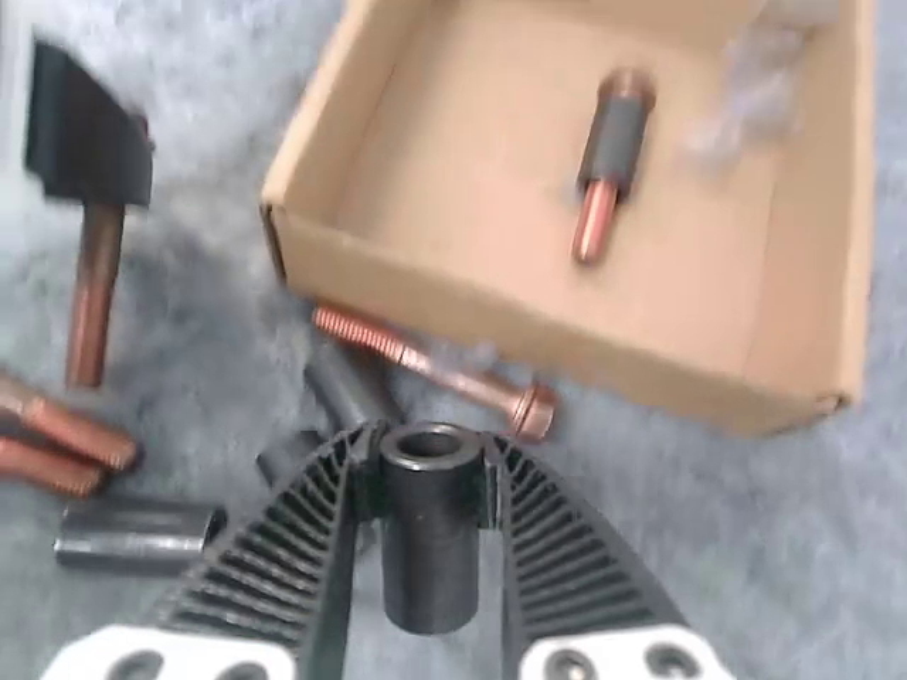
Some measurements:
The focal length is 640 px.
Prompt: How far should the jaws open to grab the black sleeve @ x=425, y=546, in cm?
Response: Looks like 1.8 centimeters.

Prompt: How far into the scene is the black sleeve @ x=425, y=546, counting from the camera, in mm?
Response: Its depth is about 116 millimeters.

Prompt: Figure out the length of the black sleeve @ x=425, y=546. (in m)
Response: 0.040 meters, roughly.

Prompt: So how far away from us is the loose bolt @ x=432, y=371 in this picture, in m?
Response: Approximately 0.181 meters.

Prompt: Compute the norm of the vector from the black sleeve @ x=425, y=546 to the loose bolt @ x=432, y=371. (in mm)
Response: 71 millimeters or so.

